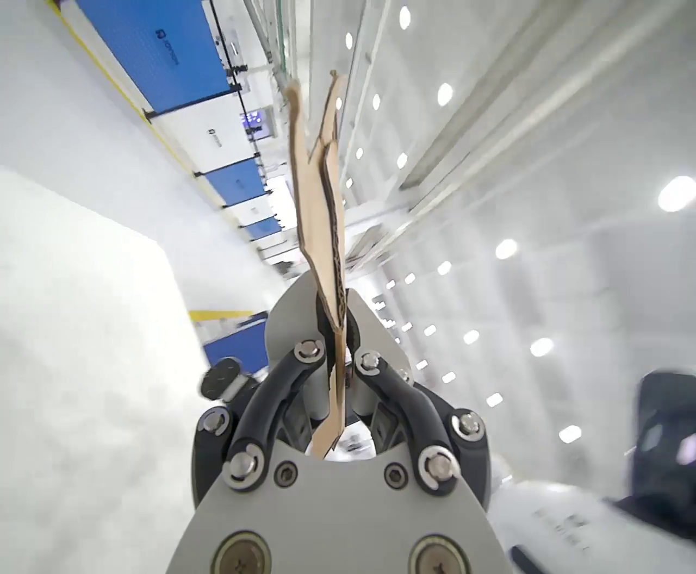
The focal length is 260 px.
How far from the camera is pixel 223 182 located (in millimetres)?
4308

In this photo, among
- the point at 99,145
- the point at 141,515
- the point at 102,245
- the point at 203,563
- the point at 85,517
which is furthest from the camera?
the point at 99,145

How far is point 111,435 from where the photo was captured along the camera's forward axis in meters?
0.330

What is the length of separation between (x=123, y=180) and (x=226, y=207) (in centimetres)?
313.7

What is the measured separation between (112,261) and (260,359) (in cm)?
84.0

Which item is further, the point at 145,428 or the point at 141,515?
the point at 145,428

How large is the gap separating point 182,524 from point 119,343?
0.304m

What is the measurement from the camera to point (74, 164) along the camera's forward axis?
1.428m

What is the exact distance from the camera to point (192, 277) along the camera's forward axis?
2559 mm

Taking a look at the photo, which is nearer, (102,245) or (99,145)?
(102,245)

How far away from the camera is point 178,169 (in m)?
3.347

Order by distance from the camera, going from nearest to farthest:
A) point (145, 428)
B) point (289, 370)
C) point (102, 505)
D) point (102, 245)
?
point (289, 370), point (102, 505), point (145, 428), point (102, 245)

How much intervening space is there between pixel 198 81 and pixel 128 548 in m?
3.760

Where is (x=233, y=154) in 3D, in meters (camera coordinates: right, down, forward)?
(-1.601, -2.143, 3.879)

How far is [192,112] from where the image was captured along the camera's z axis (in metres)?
2.981

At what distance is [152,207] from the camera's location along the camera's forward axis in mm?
2260

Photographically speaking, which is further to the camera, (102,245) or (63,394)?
(102,245)

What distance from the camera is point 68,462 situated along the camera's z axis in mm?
257

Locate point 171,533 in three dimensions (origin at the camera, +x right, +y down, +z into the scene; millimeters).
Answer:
(-245, 347, 348)

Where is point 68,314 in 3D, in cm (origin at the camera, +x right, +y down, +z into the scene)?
(-37.2, 2.7, 33.6)

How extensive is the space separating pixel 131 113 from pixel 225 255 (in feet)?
6.552

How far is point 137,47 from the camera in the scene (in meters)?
2.119
